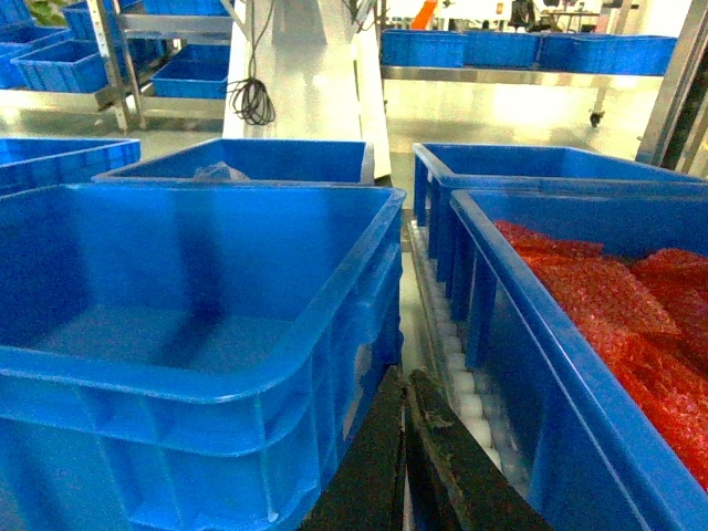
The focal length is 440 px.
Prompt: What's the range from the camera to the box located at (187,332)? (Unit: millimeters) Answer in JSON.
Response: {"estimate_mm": 512}

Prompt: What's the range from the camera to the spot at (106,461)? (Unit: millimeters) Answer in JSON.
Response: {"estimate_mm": 173}

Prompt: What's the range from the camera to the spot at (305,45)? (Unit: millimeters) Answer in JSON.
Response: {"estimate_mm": 1194}

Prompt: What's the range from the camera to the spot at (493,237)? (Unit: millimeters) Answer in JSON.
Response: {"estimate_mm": 357}

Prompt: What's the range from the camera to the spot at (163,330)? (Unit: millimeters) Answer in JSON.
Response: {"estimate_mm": 518}

